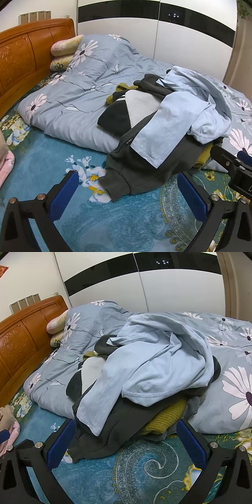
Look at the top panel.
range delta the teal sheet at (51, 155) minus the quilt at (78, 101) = -0.122 meters
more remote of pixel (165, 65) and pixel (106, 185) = pixel (165, 65)
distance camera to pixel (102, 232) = 0.188 meters
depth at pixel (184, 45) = 1.072 meters
